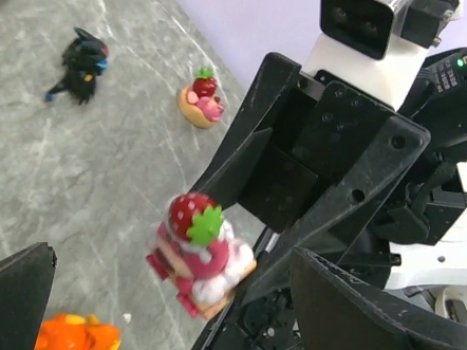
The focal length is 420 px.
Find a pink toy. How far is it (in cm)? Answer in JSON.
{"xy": [195, 250], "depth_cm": 17.5}
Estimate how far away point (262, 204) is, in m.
0.266
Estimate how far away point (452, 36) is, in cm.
54.0
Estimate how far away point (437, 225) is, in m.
0.332
